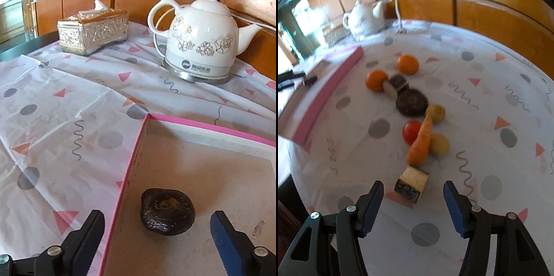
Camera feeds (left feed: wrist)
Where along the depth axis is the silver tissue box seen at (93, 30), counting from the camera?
16.0 in from the camera.
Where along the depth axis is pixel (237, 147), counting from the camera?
8.7 in from the camera.
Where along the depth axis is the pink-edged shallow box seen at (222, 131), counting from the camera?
8.6 in from the camera.
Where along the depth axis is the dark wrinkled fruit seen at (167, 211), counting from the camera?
5.5 in from the camera.
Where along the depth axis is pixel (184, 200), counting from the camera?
5.9 in from the camera.
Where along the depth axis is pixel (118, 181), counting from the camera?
7.6 in from the camera.
